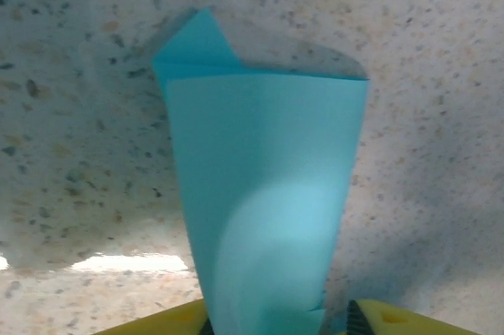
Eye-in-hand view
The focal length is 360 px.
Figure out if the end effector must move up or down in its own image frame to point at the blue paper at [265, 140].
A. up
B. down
A.
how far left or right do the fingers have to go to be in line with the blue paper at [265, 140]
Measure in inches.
left 0.3 inches
